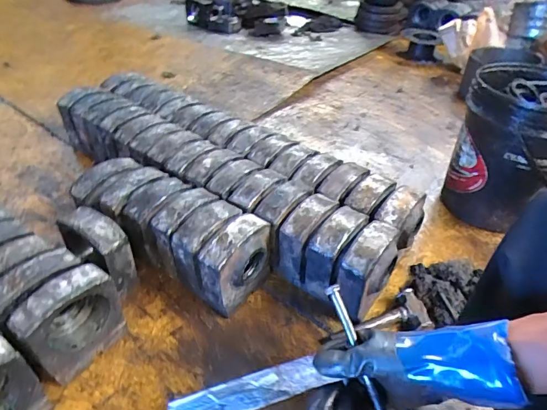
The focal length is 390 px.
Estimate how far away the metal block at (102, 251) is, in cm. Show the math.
Opposite edges: (66, 214), (137, 280)
Real size ≈ 21.9 cm
Apparent size = sqrt((137 - 66)^2 + (280 - 214)^2) = 97 px
Distance = focal length * real size / apparent size = 390 * 21.9 / 97 = 88.1 cm
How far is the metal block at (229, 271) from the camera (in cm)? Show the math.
Opposite edges: (270, 227), (202, 295)
Real size ≈ 21.1 cm
Apparent size = sqrt((270 - 202)^2 + (295 - 227)^2) = 96 px
Distance = focal length * real size / apparent size = 390 * 21.1 / 96 = 85.7 cm
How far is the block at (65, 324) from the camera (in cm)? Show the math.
Opposite edges: (26, 357), (113, 281)
Real size ≈ 21.9 cm
Apparent size = sqrt((113 - 26)^2 + (357 - 281)^2) = 116 px
Distance = focal length * real size / apparent size = 390 * 21.9 / 116 = 73.6 cm
